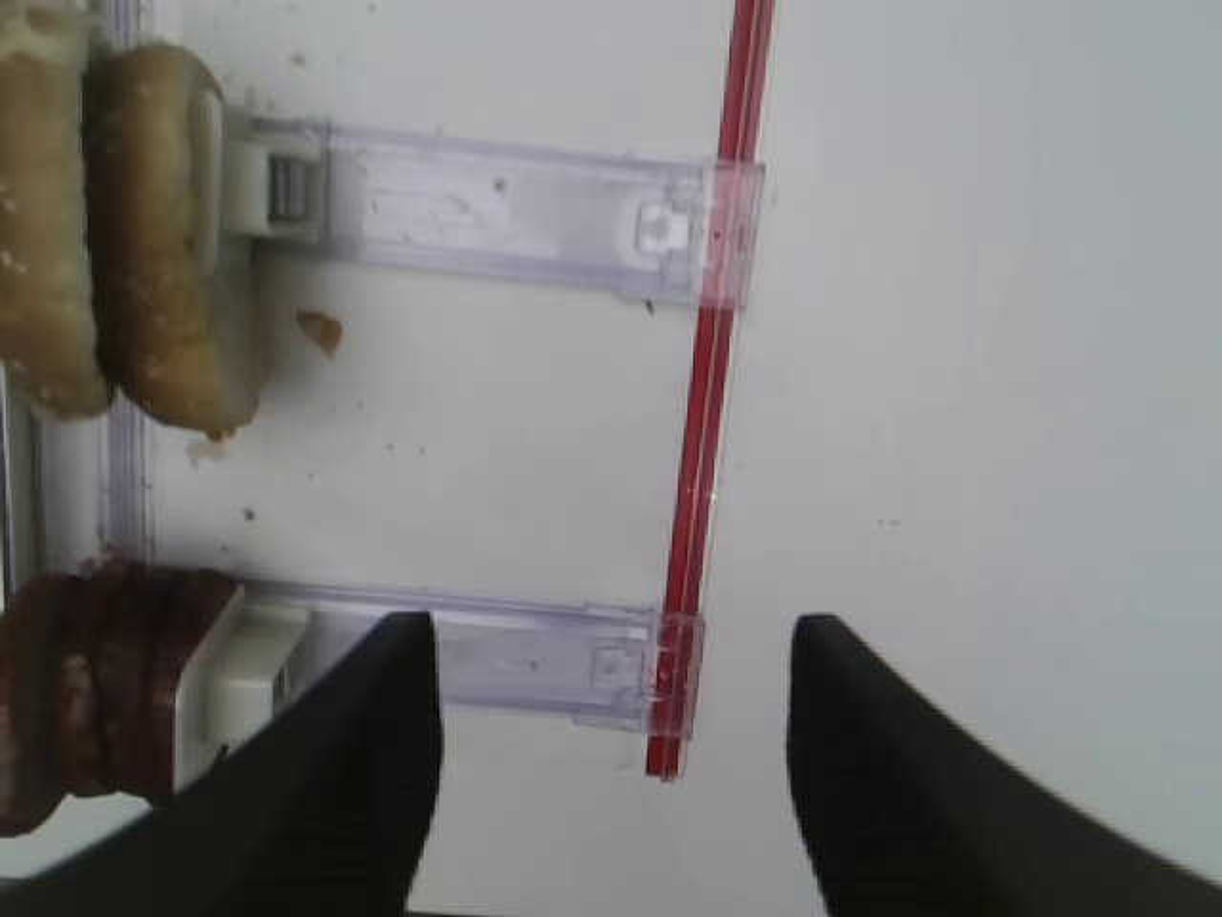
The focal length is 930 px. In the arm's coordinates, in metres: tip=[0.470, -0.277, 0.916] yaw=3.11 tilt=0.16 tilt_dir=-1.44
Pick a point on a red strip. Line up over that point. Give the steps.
Red strip: pixel (707, 402)
Where the gripper would land: (625, 426)
Offset right in the picture ≈ 0.024 m
Offset up in the picture ≈ 0.008 m
Picture right, in the arm's axes = (cos(yaw), sin(yaw)) = (cos(3.11), sin(3.11)) = (-1.000, 0.032)
Picture up, in the arm's axes = (-sin(yaw), cos(yaw)) = (-0.032, -1.000)
Move = offset right · picture right + offset up · picture up = 0.024 · (-1.000, 0.032) + 0.008 · (-0.032, -1.000) = (-0.024, -0.007) m
Goal = tip + move = (0.470, -0.277) + (-0.024, -0.007) = (0.446, -0.284) m
Distance to move = √((-0.024)² + (-0.007)²) = 0.025 m
Lined up to begin with (within 0.02 m)? 0.025 ≥ 0.02, so no
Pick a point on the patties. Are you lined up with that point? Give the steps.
Patties: pixel (86, 690)
Where the gripper would land: (625, 426)
Offset right in the picture ≈ -0.126 m
Offset up in the picture ≈ -0.051 m
Picture right, in the arm's axes = (cos(yaw), sin(yaw)) = (cos(3.11), sin(3.11)) = (-1.000, 0.032)
Picture up, in the arm's axes = (-sin(yaw), cos(yaw)) = (-0.032, -1.000)
Move = offset right · picture right + offset up · picture up = -0.126 · (-1.000, 0.032) + (-0.051) · (-0.032, -1.000) = (0.128, 0.047) m
Goal = tip + move = (0.470, -0.277) + (0.128, 0.047) = (0.598, -0.230) m
Distance to move = √(0.128² + 0.047²) = 0.136 m
Lined up (within 0.02 m)? 0.136 ≥ 0.02, so no
